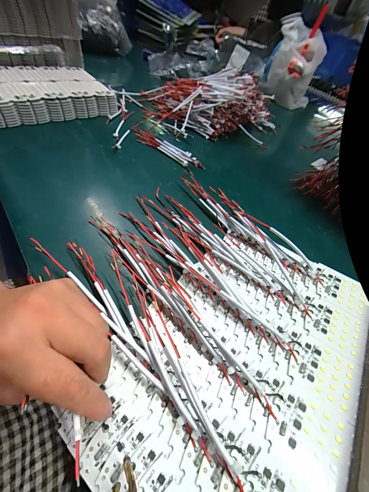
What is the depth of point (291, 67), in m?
0.575
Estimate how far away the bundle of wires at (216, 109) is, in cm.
49.4
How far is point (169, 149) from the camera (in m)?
0.412
